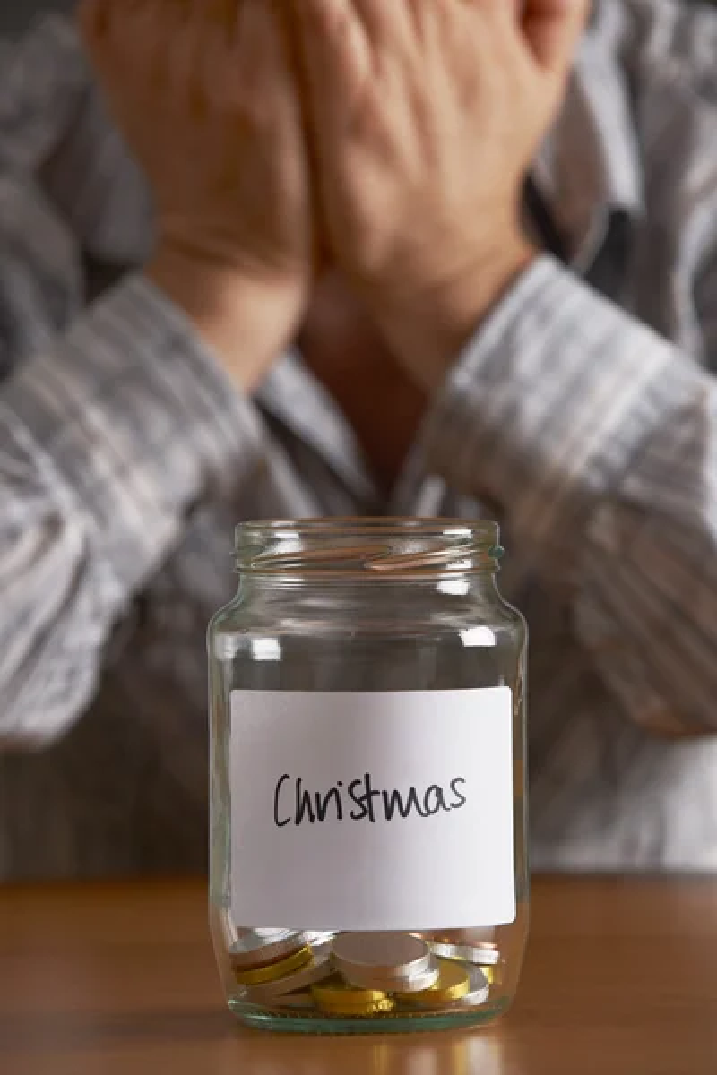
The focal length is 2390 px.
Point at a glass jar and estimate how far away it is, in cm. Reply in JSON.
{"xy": [370, 778], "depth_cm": 59.2}
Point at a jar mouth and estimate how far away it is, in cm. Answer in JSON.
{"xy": [368, 547], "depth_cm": 60.7}
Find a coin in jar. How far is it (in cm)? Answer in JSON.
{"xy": [382, 959], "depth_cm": 58.4}
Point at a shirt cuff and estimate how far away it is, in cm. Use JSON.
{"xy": [552, 404], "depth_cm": 99.2}
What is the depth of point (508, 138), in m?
1.017
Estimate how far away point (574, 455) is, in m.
0.979
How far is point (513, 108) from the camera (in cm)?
101.4
